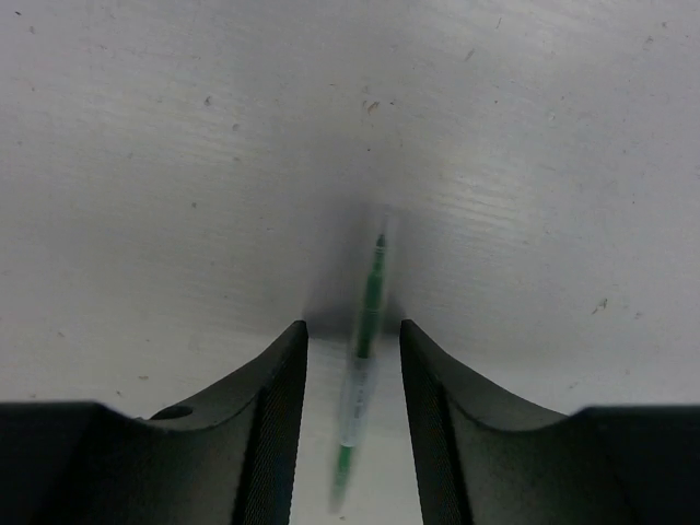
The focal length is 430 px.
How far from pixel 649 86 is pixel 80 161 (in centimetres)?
15.0

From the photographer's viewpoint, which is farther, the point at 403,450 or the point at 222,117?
the point at 403,450

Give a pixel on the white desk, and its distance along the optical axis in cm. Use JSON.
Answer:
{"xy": [165, 131], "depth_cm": 11.3}

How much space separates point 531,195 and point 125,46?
111 mm

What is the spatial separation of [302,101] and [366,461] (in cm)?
14.9

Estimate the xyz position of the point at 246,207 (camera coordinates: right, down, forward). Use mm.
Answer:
(-32, -18, 124)

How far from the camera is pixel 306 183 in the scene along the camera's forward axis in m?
0.120

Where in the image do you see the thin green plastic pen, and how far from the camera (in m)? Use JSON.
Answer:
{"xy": [366, 329], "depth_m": 0.147}

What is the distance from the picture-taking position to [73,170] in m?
0.119

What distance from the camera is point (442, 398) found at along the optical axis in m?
0.083

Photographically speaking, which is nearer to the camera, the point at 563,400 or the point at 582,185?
the point at 582,185

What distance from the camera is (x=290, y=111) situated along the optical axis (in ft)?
0.360

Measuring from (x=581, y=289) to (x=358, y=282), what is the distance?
0.235 feet

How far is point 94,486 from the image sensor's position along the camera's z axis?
0.034 m

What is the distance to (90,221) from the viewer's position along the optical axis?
0.127 metres

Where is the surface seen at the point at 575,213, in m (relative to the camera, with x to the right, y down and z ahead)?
(0.063, -0.016, 0.123)

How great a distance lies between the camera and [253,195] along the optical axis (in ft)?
0.400

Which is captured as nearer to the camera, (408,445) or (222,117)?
(222,117)

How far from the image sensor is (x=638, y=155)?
11.4cm
